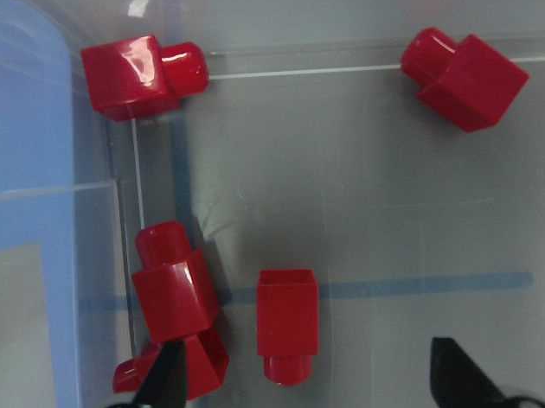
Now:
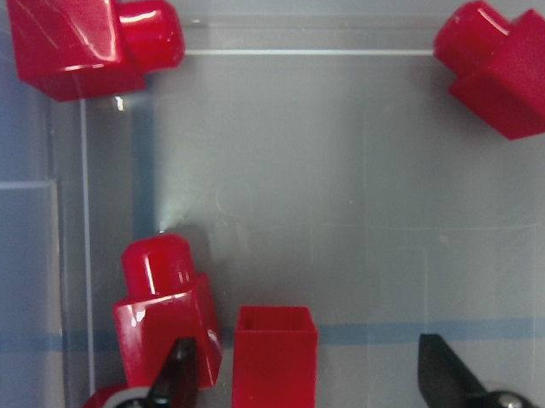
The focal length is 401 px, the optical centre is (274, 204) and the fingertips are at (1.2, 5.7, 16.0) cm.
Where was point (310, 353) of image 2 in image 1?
[313, 299]
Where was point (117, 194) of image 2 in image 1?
[162, 188]
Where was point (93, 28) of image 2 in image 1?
[143, 70]
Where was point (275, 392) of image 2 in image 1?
[290, 328]
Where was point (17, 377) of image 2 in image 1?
[97, 329]
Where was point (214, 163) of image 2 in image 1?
[235, 162]
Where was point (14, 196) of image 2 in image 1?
[87, 194]
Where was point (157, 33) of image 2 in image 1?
[189, 68]
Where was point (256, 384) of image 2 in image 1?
[274, 322]
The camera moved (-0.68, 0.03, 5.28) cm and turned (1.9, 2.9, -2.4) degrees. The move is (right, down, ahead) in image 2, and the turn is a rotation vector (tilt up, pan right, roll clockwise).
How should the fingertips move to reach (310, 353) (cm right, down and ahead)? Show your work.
Match in image 1: (313, 299)
Lens distortion: small
With the camera's turn undone = (313, 299) rotated by (-1.9, -2.9, 2.4) degrees = (289, 314)
Shift in y = 314 - 353 = -39 px
Pixels from centre = 314 - 204 = 110 px
Depth = (focal length * move down - pixels from centre * move ahead) / shift = (401 * 0.03 - 110 * 5.28) / (-39) = (12.03 - 580.8) / (-39) = -568.77 / (-39) = 14.6 cm
Right of the camera = (x - centre x) * depth / focal length = (310 - 274) * 14.6 / 401 = 1.3 cm
Down from the camera = (y - centre y) * depth / focal length = (353 - 204) * 14.6 / 401 = 5.4 cm
Offset = (right, down, depth) - fingertips = (1.3, 5.4, 14.6) - (1.2, 5.7, 16.0) = (0.1, -0.3, -1.4) cm
Between the fingers? yes
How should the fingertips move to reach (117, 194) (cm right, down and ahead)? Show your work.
Match in image 1: (162, 188)
Lens distortion: small
With the camera's turn undone = (162, 188) rotated by (-1.9, -2.9, 2.4) degrees = (140, 196)
Shift in x = 140 - 117 = 23 px
Pixels from centre = 140 - 274 = -134 px
Depth = (focal length * move right - pixels from centre * move ahead) / shift = (401 * (-0.68) - (-134) * 5.28) / 23 = (-272.68 - (-707.52)) / 23 = 434.84 / 23 = 18.9 cm
Right of the camera = (x - centre x) * depth / focal length = (117 - 274) * 18.9 / 401 = -7.4 cm
Down from the camera = (y - centre y) * depth / focal length = (194 - 204) * 18.9 / 401 = -0.5 cm
Offset = (right, down, depth) - fingertips = (-7.4, -0.5, 18.9) - (1.2, 5.7, 16.0) = (-8.6, -6.2, 2.9) cm
Between the fingers? no
